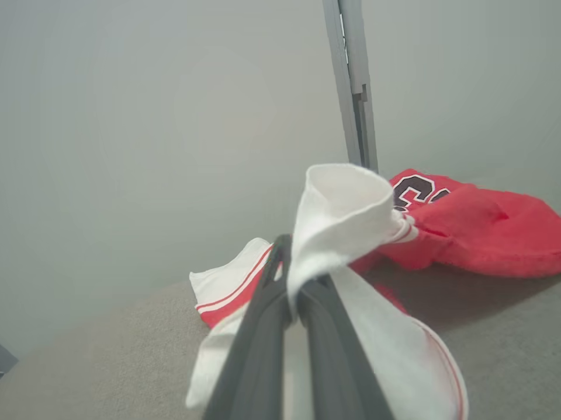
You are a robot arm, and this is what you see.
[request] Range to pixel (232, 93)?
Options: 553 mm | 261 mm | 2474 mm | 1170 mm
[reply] 553 mm
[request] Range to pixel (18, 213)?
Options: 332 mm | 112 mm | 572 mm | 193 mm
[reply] 572 mm
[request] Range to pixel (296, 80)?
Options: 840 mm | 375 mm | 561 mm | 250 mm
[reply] 561 mm
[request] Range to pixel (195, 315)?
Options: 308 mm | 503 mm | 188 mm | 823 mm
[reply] 308 mm
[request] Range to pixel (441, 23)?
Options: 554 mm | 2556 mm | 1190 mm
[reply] 554 mm
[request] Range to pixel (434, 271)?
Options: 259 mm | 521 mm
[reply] 259 mm
